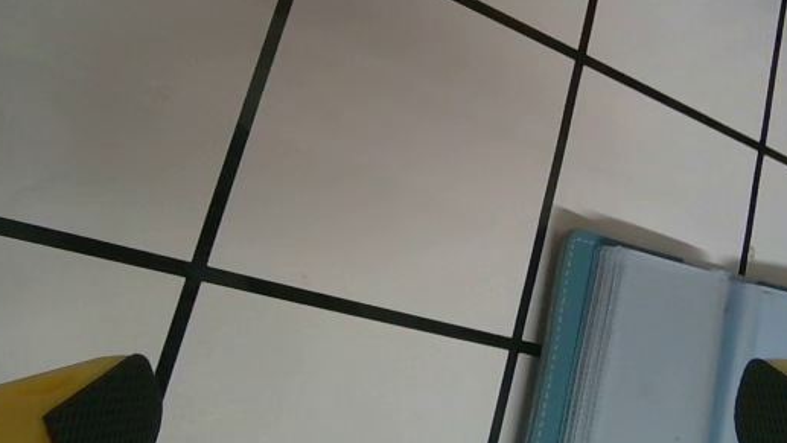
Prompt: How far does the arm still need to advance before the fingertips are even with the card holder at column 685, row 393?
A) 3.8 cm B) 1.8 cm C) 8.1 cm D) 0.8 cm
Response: C

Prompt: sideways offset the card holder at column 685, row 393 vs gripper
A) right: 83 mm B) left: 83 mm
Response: A

